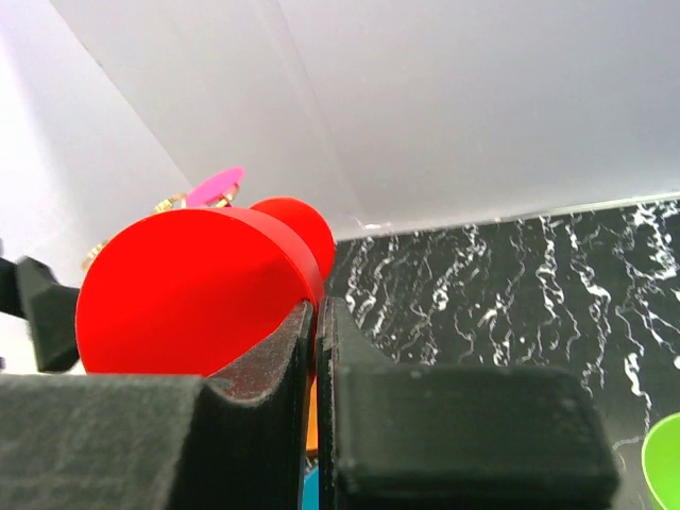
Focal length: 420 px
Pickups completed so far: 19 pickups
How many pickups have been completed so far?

19 pickups

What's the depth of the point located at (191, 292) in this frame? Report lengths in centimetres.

13.2 cm

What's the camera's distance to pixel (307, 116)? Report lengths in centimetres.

77.3 cm

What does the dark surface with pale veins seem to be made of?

marble or a marble-look material

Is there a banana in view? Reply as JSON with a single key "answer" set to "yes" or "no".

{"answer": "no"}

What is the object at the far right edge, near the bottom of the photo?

a bright green rounded object

